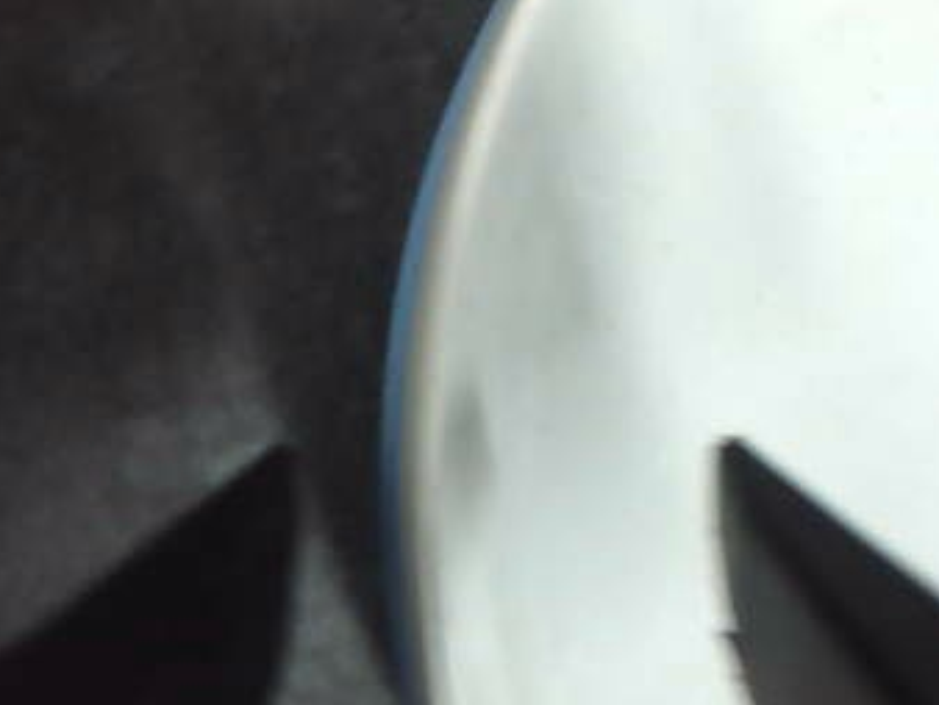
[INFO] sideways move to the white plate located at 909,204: 6 centimeters right.
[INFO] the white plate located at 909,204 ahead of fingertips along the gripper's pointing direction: 7 centimeters.
